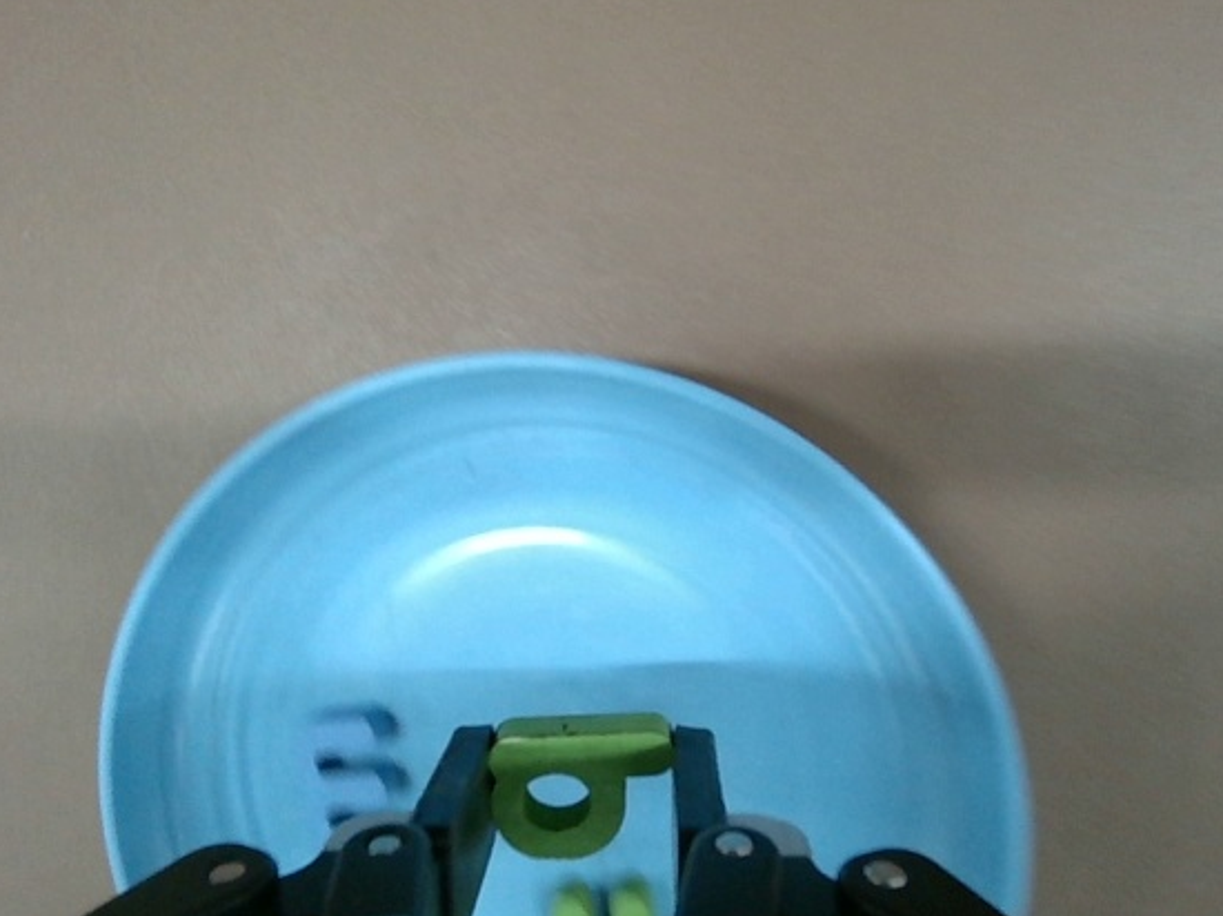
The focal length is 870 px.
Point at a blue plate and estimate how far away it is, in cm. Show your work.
Pixel: (481, 539)
Edges: (127, 613), (981, 641)
Apparent size = sqrt((981 - 127)^2 + (641 - 613)^2) = 854 px
Actual size: about 17.7 cm
Distance = focal length * actual size / apparent size = 870 * 17.7 / 854 = 18.0 cm
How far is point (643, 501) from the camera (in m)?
0.191
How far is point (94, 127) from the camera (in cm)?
20.4
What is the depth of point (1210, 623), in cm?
18.3
